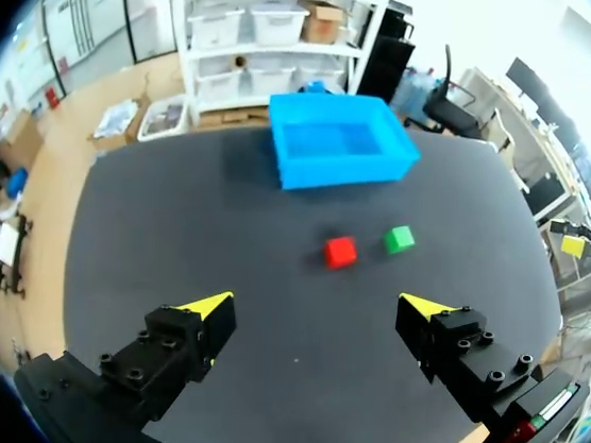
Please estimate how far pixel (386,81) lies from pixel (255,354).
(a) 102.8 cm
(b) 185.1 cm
b
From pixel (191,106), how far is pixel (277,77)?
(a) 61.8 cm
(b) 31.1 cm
a
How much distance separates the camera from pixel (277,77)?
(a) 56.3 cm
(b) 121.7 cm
b
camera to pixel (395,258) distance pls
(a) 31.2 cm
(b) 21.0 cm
a
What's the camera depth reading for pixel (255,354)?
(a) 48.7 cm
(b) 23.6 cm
b
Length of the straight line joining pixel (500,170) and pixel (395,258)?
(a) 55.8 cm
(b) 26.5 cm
a
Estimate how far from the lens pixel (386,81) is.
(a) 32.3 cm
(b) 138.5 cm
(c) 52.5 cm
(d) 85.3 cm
b
